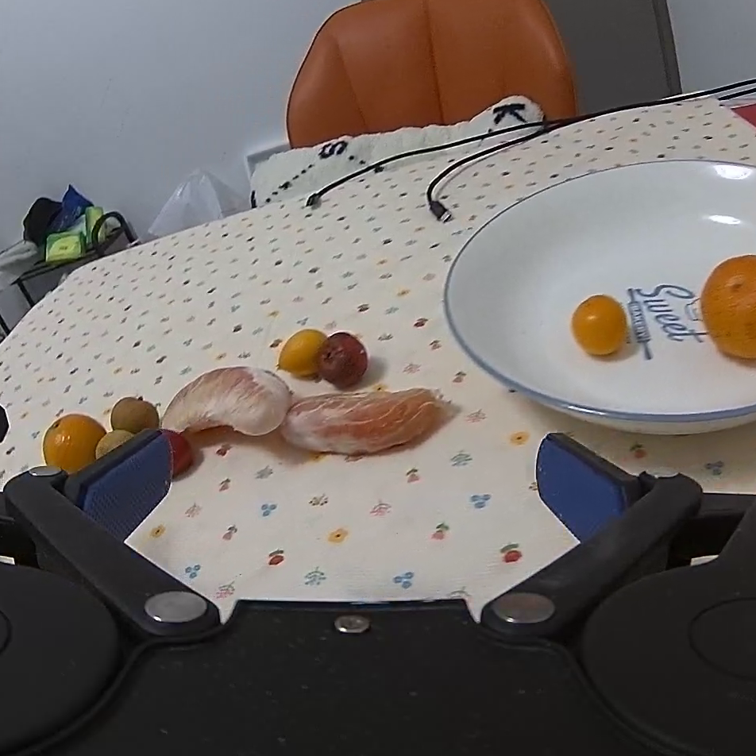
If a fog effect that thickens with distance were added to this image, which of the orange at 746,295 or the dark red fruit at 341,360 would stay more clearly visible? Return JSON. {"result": "the orange"}
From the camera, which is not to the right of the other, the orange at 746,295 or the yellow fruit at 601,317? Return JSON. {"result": "the yellow fruit"}
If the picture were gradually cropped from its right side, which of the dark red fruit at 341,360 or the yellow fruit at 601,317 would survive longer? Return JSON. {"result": "the dark red fruit"}
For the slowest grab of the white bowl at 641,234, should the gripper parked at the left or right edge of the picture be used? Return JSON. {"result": "left"}
